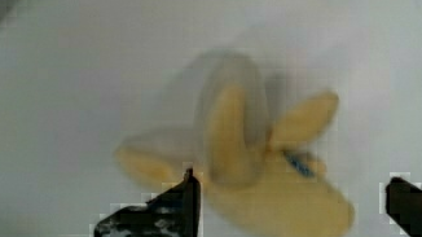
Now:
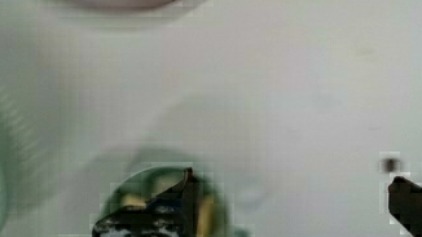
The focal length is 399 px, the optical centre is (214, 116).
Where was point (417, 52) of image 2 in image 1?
out of view
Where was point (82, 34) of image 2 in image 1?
out of view
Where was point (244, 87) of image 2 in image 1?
out of view
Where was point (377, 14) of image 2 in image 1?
out of view
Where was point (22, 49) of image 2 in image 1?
out of view
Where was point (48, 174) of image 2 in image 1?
[181, 43]
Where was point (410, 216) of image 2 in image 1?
on the gripper
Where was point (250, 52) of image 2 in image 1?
out of view
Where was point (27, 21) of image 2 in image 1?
out of view
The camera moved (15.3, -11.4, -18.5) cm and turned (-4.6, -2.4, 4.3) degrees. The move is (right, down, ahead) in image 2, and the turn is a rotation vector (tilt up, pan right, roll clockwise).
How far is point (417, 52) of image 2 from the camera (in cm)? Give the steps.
Same point in image 1: out of view, so can't triangulate
Depth by eye: about 38.0 cm
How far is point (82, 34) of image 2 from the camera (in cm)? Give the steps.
Same point in image 1: out of view, so can't triangulate
Depth by eye: about 39.8 cm
